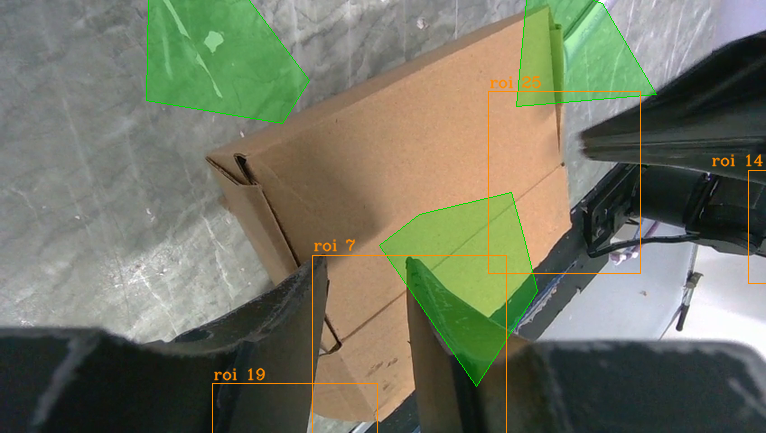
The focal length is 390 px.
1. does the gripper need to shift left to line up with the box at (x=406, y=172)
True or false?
false
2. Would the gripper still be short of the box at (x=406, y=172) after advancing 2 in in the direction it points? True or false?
false
